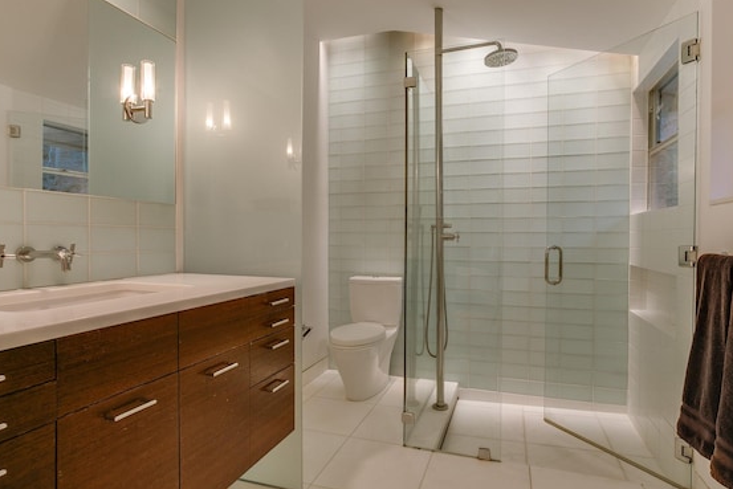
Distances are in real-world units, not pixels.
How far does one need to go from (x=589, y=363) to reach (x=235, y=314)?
7.14ft

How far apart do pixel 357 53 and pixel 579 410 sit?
9.91 ft

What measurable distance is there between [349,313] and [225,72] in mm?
2034

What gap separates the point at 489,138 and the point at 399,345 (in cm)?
166

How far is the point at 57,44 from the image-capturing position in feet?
4.73

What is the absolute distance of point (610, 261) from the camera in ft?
7.77

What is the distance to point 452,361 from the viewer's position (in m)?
2.50

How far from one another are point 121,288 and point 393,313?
6.27ft

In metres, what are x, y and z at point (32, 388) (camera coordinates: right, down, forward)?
(-0.66, 0.28, 0.79)

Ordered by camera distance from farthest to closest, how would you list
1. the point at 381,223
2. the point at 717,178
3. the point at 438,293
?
1. the point at 381,223
2. the point at 438,293
3. the point at 717,178

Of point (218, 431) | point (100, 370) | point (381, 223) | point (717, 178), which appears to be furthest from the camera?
point (381, 223)

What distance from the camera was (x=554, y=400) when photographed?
2.55 metres

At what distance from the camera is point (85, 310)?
0.96 metres

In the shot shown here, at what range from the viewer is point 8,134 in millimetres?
1296

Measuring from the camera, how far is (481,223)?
2.48 m

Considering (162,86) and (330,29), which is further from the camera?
(330,29)

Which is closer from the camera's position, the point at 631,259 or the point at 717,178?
the point at 717,178

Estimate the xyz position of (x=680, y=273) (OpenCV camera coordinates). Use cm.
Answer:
(143, 13, 183)

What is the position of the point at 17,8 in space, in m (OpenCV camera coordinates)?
(-1.17, -0.79, 1.31)

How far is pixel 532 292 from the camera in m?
2.74

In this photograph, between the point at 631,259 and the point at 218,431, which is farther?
the point at 631,259

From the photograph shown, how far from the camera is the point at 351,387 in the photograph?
8.94 ft

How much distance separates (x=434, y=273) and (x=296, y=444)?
120cm
